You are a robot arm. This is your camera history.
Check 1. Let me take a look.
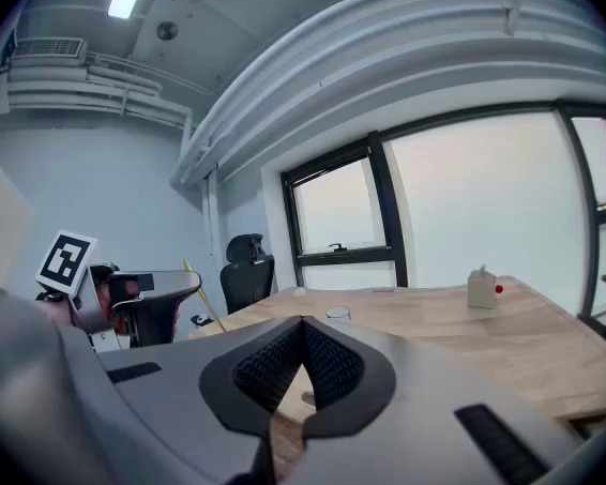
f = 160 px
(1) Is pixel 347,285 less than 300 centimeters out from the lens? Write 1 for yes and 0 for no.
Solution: 1
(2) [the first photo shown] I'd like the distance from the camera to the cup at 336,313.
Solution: Depth: 47.0 centimeters.
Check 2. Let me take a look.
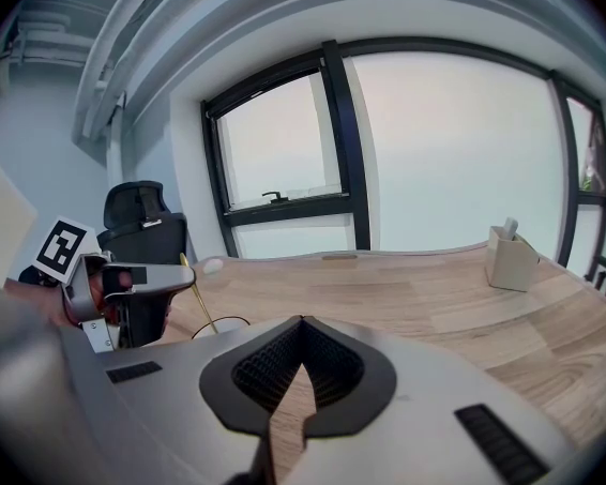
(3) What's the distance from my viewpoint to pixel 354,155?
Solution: Looks like 64.2 centimeters.
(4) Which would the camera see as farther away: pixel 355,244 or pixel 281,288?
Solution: Pixel 355,244 is farther.
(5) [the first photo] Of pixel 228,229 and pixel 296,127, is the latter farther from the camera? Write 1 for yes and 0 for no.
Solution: 0
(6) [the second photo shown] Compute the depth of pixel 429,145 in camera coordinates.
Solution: Maybe 58.0 centimeters.
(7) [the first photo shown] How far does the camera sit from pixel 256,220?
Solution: I'd say 135.8 centimeters.
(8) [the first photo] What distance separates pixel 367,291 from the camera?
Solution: 80.7 centimeters or so.
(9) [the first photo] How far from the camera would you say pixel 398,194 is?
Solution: Estimated at 98.2 centimeters.
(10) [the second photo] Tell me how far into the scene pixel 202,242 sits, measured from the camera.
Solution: It's roughly 88.0 centimeters from the lens.
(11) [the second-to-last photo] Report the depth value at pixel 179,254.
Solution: Pixel 179,254 sits about 147.0 centimeters away.
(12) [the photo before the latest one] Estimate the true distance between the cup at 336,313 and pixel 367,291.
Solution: They're about 41.7 centimeters apart.
